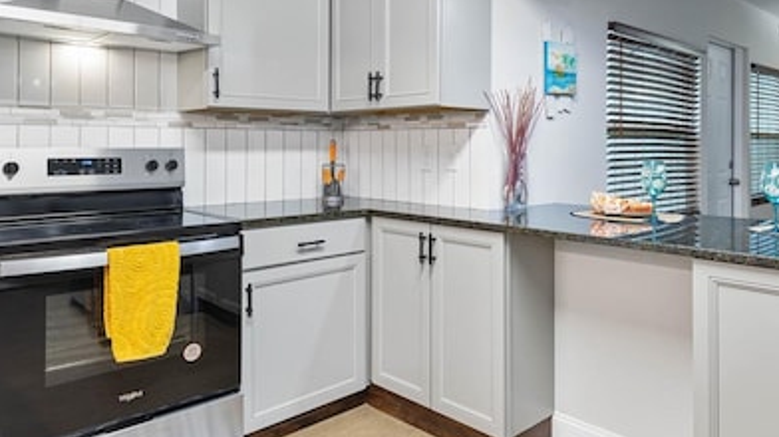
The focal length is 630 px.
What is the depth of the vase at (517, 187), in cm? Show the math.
Edge pixels: (515, 167), (515, 216)
True size ~ 22.3 cm
Size in the image = 216 - 167 = 49 px
Distance from the camera = focal length * true size / size in the image = 630 * 22.3 / 49 = 286.7 cm
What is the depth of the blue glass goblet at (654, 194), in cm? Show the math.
Edge pixels: (654, 159), (654, 220)
True size ~ 23.1 cm
Size in the image = 220 - 159 = 61 px
Distance from the camera = focal length * true size / size in the image = 630 * 23.1 / 61 = 238.6 cm
